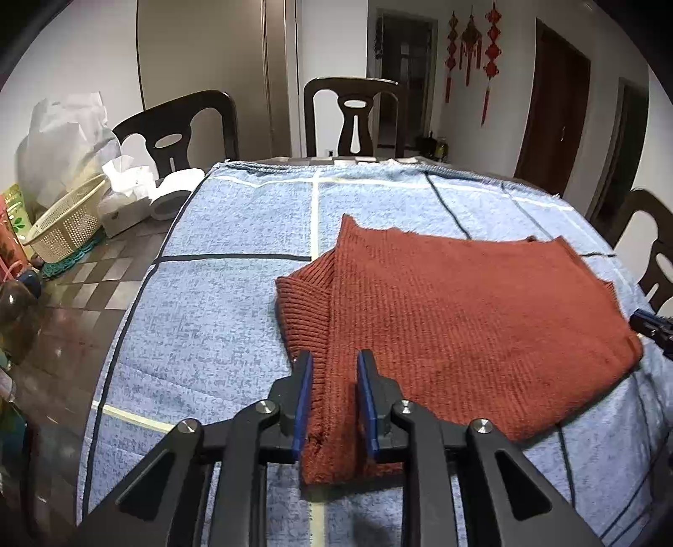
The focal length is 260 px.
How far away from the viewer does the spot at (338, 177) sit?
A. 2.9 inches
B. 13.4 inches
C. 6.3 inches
B. 13.4 inches
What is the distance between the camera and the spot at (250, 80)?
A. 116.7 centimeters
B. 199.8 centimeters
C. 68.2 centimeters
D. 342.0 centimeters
C. 68.2 centimeters
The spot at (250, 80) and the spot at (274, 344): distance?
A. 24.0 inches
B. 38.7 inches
B. 38.7 inches
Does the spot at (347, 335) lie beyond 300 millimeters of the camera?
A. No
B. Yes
A. No
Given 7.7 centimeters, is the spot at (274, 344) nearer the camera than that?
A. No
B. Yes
A. No
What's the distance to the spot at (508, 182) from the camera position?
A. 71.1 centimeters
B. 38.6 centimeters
B. 38.6 centimeters
